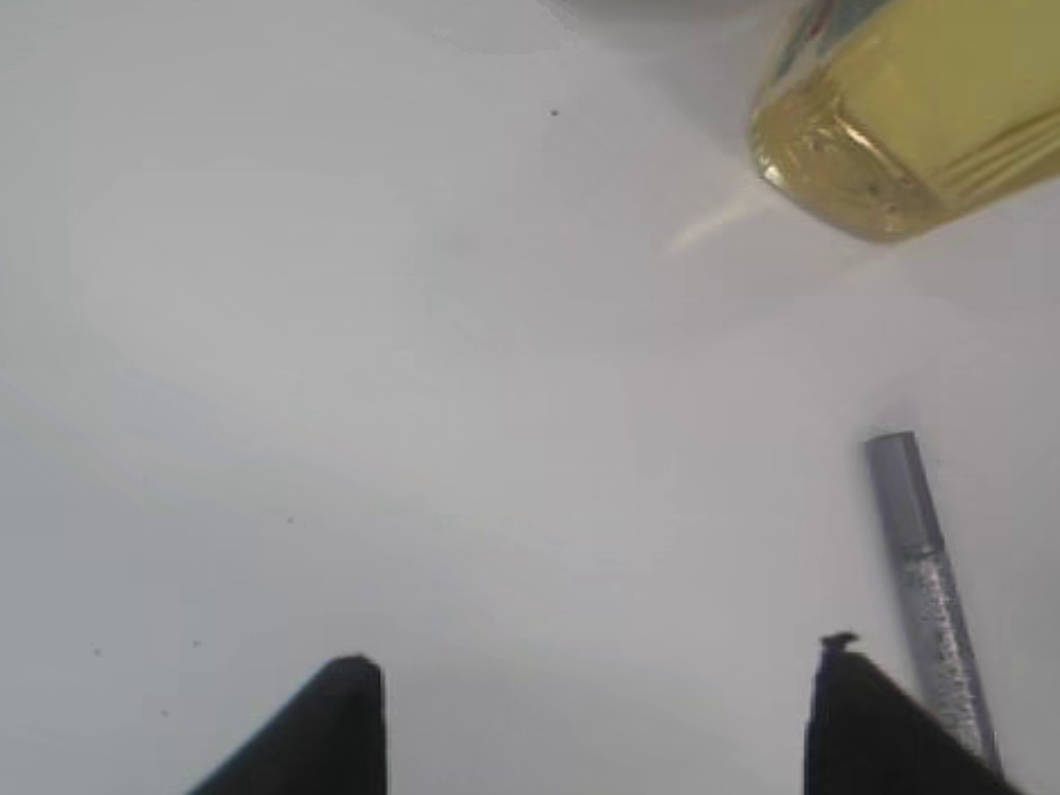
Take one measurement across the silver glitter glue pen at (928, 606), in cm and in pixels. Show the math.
Real size ≈ 1.6 cm
Opposite edges: (900, 614), (959, 599)
Size in pixels = √((959 − 900)² + (614 − 599)²) = 61 px
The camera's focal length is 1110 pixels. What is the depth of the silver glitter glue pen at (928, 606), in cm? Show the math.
Distance from the camera = focal length × real size ÷ size in pixels = 1110 × 1.6 ÷ 61 = 29.1 cm
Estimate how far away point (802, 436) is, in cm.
29.5
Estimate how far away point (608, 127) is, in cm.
28.7
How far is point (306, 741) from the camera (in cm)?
9.7
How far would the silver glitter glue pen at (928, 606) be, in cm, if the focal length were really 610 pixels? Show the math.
Distance from the camera = focal length × real size ÷ size in pixels = 610 × 1.6 ÷ 61 = 16.0 cm
